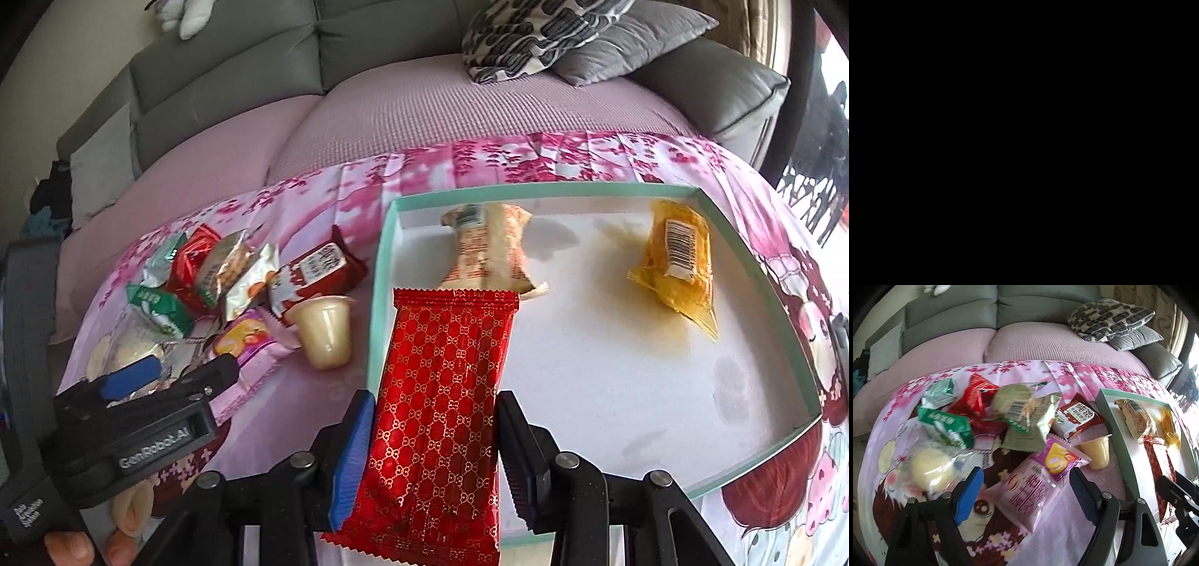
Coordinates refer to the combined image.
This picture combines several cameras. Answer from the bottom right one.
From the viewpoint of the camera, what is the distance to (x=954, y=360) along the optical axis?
33.2 cm

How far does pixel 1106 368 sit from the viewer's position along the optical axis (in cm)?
30.1

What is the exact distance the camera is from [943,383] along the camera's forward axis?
0.191 m

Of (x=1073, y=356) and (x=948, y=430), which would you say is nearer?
(x=948, y=430)

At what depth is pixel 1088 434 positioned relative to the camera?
0.178 meters

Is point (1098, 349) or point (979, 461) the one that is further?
point (1098, 349)

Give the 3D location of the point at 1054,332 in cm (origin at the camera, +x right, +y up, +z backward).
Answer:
(11.6, 41.3, -41.5)

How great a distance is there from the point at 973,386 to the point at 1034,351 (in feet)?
0.878

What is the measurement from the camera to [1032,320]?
59.3 centimetres

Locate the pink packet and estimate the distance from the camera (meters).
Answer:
(1032, 486), 0.110 meters

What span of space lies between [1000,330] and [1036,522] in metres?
0.796

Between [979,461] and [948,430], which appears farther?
[979,461]

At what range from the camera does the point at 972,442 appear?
0.551 feet

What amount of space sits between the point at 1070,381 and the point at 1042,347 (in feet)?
0.605

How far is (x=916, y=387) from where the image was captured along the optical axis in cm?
23.4

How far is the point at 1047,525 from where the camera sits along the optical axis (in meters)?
0.117

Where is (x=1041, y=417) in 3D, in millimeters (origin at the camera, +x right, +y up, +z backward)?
(18, 18, -144)

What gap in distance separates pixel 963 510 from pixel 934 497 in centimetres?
7.3
